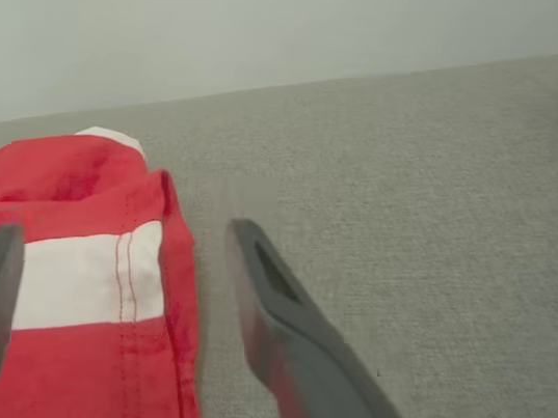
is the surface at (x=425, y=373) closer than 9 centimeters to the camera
nope
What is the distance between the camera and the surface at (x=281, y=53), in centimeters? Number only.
55.2
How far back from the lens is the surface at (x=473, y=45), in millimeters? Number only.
560
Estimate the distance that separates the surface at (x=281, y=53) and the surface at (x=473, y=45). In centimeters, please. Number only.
18.6
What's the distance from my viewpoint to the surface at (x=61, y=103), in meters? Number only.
0.570
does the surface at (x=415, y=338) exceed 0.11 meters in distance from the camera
yep
